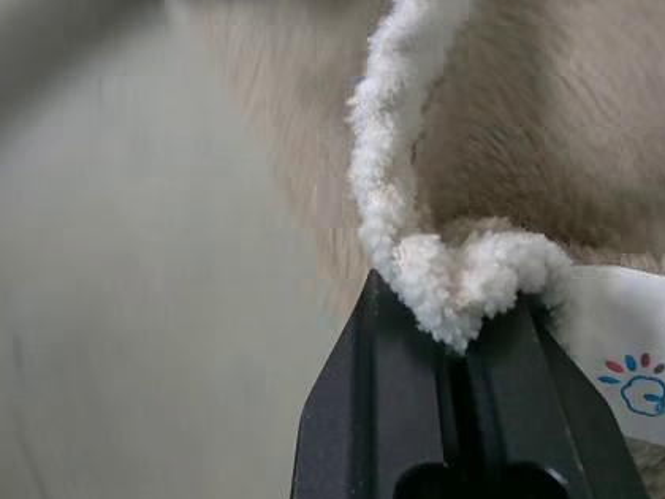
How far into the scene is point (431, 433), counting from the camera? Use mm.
62 mm
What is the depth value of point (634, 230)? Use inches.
3.6 in
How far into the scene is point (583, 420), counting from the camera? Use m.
0.065 m
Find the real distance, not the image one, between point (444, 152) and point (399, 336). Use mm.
28 mm
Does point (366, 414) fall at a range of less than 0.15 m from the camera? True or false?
true
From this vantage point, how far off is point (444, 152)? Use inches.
3.3 in
